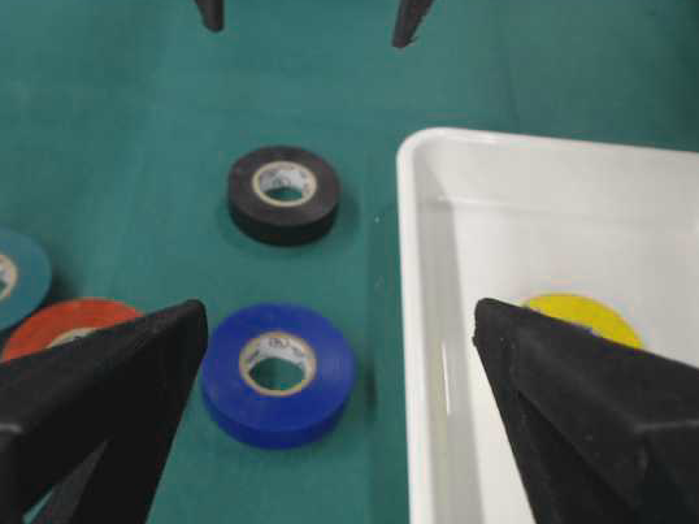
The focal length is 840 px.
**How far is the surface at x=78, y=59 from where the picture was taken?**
Its depth is about 56.5 cm.

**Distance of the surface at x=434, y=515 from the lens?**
33.6 cm.

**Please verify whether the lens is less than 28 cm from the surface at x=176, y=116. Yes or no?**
no

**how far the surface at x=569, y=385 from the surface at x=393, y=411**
Looks like 31.5 cm.

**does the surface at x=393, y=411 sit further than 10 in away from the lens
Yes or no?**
yes

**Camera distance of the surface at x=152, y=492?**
12.9 cm.

